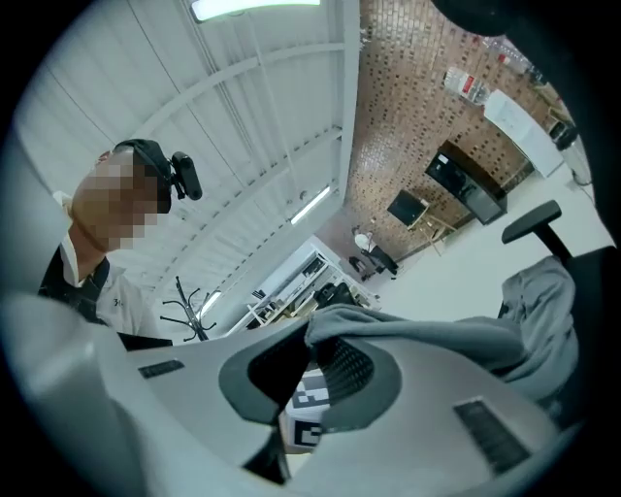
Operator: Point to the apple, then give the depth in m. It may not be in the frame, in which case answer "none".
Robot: none
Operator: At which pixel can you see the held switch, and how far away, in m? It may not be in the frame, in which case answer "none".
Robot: none
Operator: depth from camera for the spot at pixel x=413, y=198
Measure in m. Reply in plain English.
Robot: The distance between the lens and the spot at pixel x=413, y=198 is 1.91 metres.
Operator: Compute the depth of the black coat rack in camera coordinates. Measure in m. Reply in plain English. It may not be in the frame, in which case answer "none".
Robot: The z-distance from the camera to the black coat rack is 0.74 metres.
